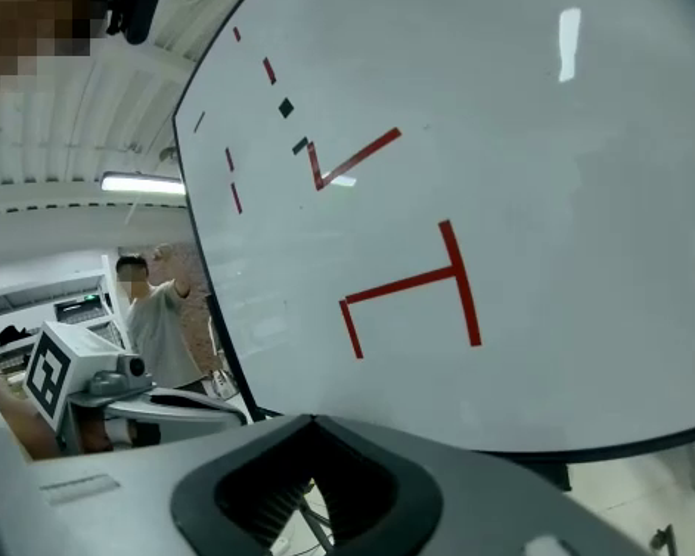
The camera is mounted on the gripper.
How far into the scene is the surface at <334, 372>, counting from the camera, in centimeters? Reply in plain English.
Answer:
The range from the camera to the surface at <334, 372> is 31.0cm.
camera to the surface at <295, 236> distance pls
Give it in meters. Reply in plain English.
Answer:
Along the camera's viewing axis, the surface at <295, 236> is 0.305m out.
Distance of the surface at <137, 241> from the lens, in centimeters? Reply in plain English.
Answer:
From the viewpoint of this photo, the surface at <137, 241> is 211.2cm away.
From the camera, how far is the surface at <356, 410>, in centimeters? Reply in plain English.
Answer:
The surface at <356, 410> is at a depth of 30.0cm.
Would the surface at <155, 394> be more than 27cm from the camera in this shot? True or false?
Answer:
false
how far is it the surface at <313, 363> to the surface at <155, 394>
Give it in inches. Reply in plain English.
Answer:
The surface at <313, 363> and the surface at <155, 394> are 9.0in apart.
